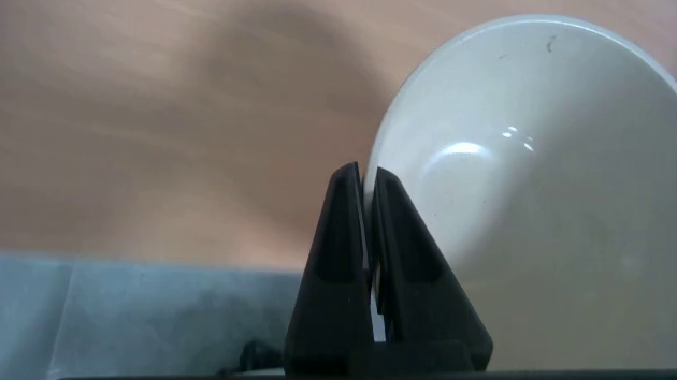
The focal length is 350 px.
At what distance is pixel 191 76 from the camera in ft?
0.598

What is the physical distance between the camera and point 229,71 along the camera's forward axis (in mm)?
192

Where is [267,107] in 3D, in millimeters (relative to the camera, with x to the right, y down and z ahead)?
(-39, -45, 194)

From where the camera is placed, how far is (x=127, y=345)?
77.7cm

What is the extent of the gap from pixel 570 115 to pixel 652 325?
8.4 cm

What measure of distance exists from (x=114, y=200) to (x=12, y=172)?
0.125ft

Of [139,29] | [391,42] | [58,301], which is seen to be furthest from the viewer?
[58,301]

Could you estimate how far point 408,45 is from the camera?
0.827 feet

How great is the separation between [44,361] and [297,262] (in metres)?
0.821

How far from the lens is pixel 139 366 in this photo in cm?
78.4

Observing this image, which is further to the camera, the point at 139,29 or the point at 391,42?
the point at 391,42

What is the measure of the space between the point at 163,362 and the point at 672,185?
94.7cm

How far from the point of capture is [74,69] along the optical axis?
0.529 feet

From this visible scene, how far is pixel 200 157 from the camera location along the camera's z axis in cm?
17.2

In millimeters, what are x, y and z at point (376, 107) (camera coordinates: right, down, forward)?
(24, -52, 224)

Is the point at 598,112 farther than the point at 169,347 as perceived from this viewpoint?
No

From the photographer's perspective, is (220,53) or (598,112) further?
(220,53)

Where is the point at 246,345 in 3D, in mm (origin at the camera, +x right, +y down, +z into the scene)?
(-233, 395, 880)

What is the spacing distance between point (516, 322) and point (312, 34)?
0.640 ft

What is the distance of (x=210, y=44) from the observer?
0.629 feet

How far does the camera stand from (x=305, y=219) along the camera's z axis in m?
0.186

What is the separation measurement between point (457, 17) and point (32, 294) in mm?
777

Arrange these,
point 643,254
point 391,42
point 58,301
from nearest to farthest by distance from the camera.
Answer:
point 643,254
point 391,42
point 58,301
